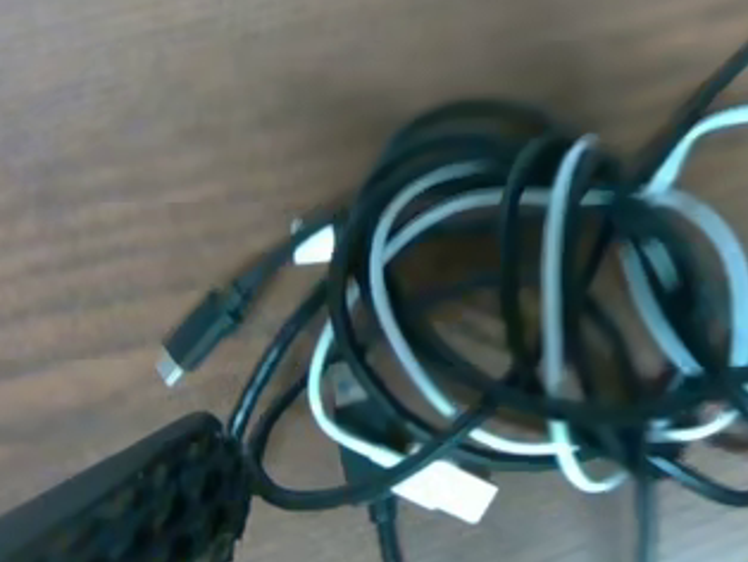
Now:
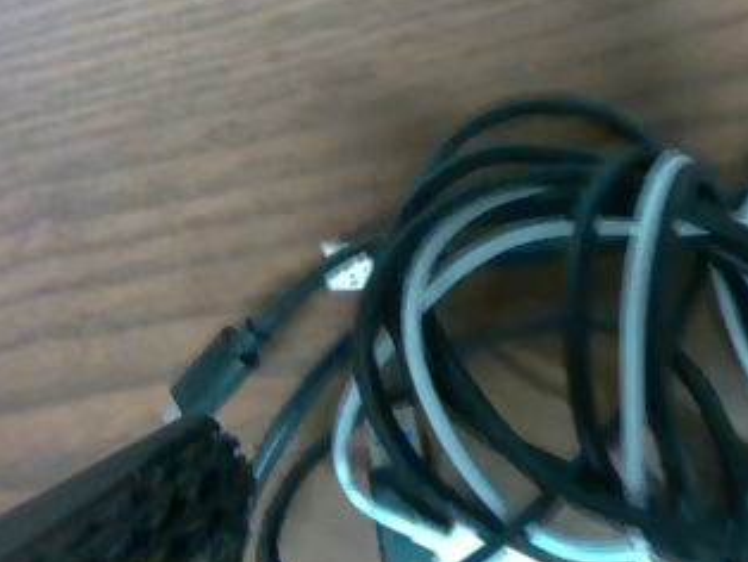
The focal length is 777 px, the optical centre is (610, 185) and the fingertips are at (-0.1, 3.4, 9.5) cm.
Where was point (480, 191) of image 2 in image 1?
[428, 168]
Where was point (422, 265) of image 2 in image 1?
[383, 226]
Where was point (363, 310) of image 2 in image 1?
[336, 263]
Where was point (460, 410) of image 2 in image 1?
[415, 341]
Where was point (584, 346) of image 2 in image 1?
[515, 296]
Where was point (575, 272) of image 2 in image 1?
[504, 233]
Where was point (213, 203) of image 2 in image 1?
[187, 193]
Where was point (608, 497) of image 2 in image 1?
[531, 395]
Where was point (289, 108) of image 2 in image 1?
[255, 112]
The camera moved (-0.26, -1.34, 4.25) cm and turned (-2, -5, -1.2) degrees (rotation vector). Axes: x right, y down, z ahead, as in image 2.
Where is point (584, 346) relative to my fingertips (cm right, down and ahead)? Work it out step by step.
Same point in image 1: (515, 296)
Lens distortion: small
Without the rotation = (515, 296) rotated by (2, 5, 1.2) degrees = (582, 266)
Parallax in y = 266 - 346 = -80 px
Pixels from centre = 266 - 185 = 81 px
Depth = (focal length * move down - pixels from centre * move ahead) / parallax = (777 * (-1.34) - 81 * 4.25) / (-80) = (-1041.18 - 344.25) / (-80) = -1385.43 / (-80) = 17.3 cm
Right of the camera = (x - centre x) * depth / focal length = (584 - 610) * 17.3 / 777 = -0.6 cm
Down from the camera = (y - centre y) * depth / focal length = (346 - 185) * 17.3 / 777 = 3.6 cm
From the fingertips = (right, down, depth) - fingertips = (-0.6, 3.6, 17.3) - (-0.1, 3.4, 9.5) = (-0.5, 0.2, 7.8) cm
If I closed now, would that point be between the fingertips? no
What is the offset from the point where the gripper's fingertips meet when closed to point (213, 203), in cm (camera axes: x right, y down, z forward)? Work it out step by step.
Same point in image 1: (187, 193)
Lens distortion: small
Without the rotation = (187, 193) rotated by (2, 5, 1.2) degrees = (271, 158)
Parallax in x = 271 - 213 = 58 px
Pixels from centre = 271 - 610 = -339 px
Depth = (focal length * move right - pixels from centre * move ahead) / parallax = (777 * (-0.26) - (-339) * 4.25) / 58 = (-202.02 - (-1440.75)) / 58 = 1238.73 / 58 = 21.4 cm
Right of the camera ≈ -11.1 cm
Down from the camera ≈ 0.5 cm
From the fingertips = (right, down, depth) - fingertips = (-11.1, 0.5, 21.4) - (-0.1, 3.4, 9.5) = (-11.0, -2.9, 11.9) cm
If I closed now, would that point be between the fingertips? no
